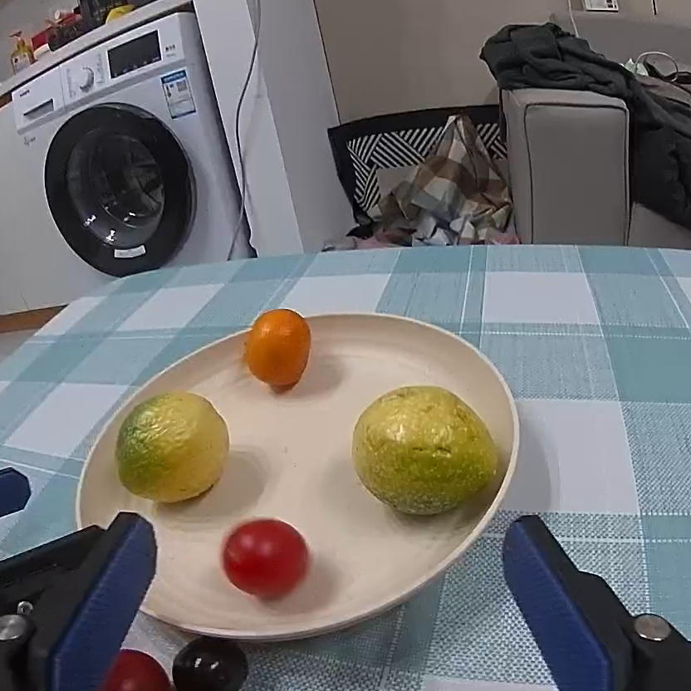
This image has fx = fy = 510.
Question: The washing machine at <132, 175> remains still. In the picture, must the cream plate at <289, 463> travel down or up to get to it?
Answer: Up.

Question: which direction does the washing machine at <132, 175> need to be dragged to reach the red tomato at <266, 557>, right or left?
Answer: Right.

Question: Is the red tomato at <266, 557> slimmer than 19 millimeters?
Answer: No.

